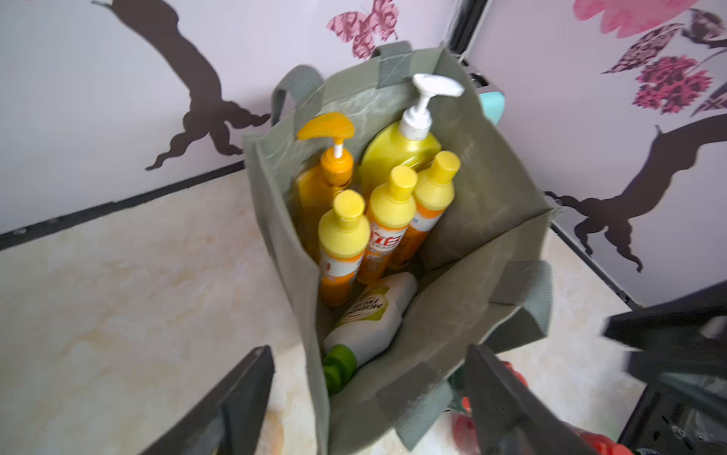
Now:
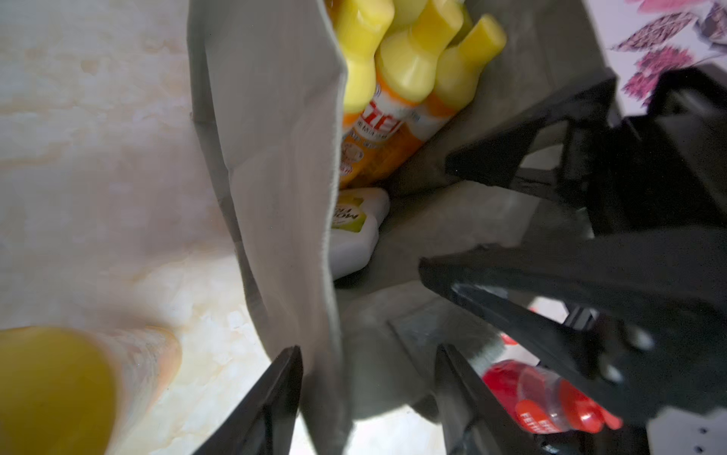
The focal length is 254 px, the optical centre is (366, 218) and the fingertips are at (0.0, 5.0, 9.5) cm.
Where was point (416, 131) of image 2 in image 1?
[419, 227]
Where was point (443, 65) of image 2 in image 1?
[421, 193]
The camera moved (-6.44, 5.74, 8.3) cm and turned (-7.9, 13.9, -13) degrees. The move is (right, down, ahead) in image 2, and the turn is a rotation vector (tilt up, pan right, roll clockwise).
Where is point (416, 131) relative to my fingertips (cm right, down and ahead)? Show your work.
Same point in image 1: (419, 227)
Lens distortion: small, but non-square pixels can throw off triangulation
Depth ~ 27.1 cm
Right of the camera ~ 5.3 cm
Down from the camera ~ -8.7 cm
Offset = (right, down, depth) - fingertips = (5.3, -8.7, 27.1) - (0.0, 5.0, 9.5) = (5.3, -13.7, 17.6) cm
Would closing now pinch that exact spot? no
